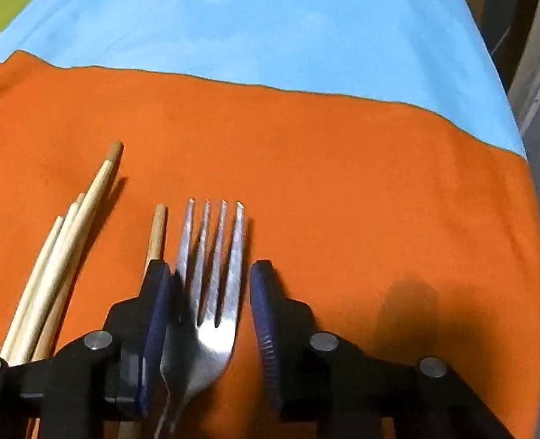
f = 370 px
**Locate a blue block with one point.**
Not found.

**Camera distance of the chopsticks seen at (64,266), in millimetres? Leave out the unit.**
121

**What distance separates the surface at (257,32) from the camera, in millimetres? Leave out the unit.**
179

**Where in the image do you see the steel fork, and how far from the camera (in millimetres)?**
(210,291), 122 mm

